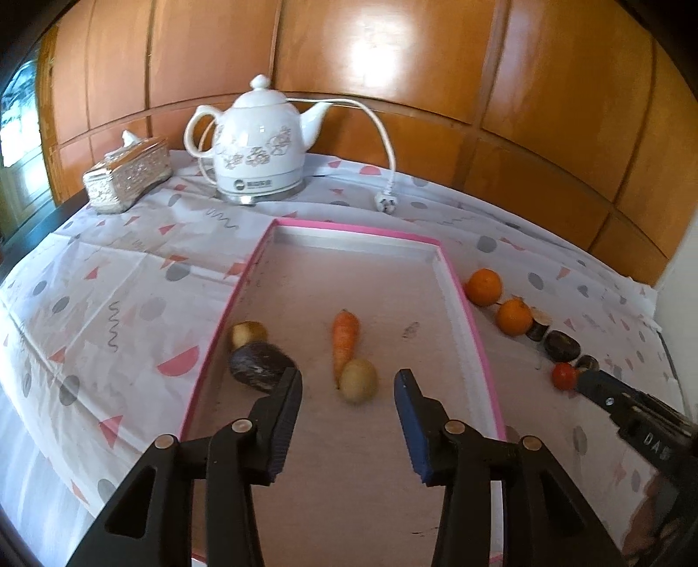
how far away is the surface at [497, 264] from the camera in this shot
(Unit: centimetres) 33.6 cm
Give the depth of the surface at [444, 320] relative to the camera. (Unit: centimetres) 23.6 cm
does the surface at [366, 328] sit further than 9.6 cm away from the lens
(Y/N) Y
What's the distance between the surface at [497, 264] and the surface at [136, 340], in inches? 17.2 in
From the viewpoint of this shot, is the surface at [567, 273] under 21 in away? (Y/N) Y
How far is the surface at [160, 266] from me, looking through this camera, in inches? 9.6 in
